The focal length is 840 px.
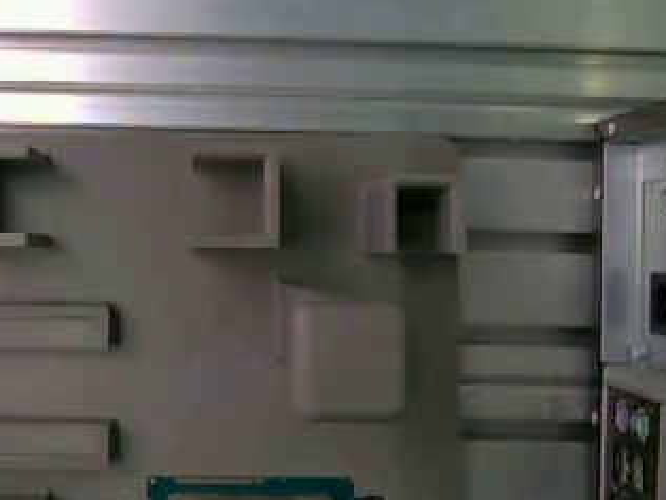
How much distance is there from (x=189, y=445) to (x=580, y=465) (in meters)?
0.165

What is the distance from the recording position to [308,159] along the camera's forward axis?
0.352 meters

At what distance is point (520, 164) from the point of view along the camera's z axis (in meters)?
0.372

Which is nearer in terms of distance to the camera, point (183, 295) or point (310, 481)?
point (310, 481)

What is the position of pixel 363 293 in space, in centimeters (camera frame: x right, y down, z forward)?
(1.2, 1.8, 35.4)

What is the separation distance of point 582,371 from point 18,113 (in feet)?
0.863

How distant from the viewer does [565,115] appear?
375mm

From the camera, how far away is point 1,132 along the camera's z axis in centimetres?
33.9

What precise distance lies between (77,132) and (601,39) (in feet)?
0.748

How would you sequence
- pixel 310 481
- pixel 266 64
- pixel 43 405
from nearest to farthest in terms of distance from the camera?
pixel 310 481 < pixel 43 405 < pixel 266 64

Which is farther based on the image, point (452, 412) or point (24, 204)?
point (452, 412)

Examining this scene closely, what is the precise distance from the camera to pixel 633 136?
35.2 centimetres

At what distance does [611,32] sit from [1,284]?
0.281m

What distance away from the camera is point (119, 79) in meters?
0.346

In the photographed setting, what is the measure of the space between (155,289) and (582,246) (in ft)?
0.597

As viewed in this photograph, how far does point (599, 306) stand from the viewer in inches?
14.79

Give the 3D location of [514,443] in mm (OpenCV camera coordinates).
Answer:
(74, 81, 372)

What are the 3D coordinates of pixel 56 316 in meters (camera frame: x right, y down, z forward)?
(-0.110, 0.027, 0.324)

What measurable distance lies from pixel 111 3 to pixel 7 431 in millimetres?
183

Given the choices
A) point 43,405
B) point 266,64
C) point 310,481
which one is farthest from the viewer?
point 266,64

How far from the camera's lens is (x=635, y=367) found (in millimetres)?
356

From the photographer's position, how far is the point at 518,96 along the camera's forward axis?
0.371 m

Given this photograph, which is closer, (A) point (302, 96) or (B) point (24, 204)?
(B) point (24, 204)
